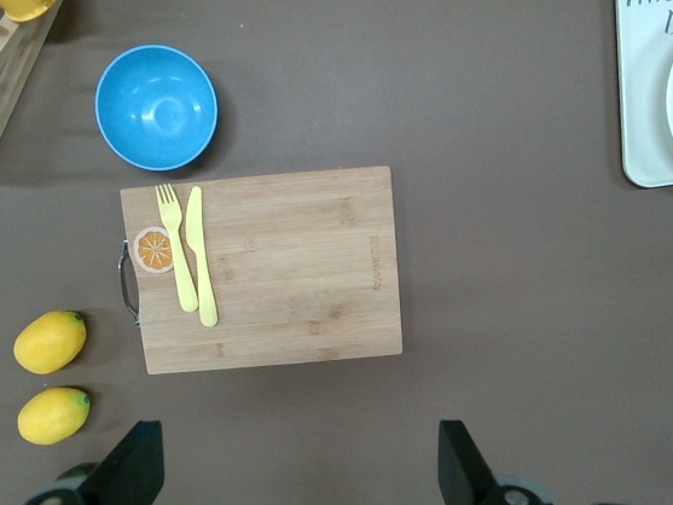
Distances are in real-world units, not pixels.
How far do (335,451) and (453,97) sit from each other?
48.1 centimetres

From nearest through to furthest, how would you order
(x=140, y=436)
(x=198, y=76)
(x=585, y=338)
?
(x=140, y=436) < (x=198, y=76) < (x=585, y=338)

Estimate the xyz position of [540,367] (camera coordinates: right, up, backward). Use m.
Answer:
(0.270, -0.152, -0.618)

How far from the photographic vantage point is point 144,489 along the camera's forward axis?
0.14m

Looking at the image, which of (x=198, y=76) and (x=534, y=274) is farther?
(x=534, y=274)

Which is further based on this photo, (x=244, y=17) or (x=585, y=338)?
(x=585, y=338)

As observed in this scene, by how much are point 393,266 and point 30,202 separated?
45.7cm

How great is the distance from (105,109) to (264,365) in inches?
14.03

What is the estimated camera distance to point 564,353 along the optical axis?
61.6 centimetres

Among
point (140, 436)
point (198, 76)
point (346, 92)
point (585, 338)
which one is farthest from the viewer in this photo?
point (585, 338)

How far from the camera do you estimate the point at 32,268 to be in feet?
1.92

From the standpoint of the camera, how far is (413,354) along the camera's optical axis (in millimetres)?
611

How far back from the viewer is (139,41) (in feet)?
1.81

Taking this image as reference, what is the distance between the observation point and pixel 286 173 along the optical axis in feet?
1.89

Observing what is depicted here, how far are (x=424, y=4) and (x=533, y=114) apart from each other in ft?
0.61

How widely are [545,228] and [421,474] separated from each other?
366 millimetres

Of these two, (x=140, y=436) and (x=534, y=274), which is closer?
(x=140, y=436)

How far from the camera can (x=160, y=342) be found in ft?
1.93

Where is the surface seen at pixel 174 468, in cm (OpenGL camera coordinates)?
(-21.8, -29.1, -62.4)

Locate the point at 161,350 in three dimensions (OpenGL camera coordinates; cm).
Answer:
(-22.2, -12.5, -58.9)

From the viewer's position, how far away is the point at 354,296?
0.59 meters

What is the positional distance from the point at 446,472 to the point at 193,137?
1.641ft

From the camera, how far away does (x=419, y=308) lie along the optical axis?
1.979ft
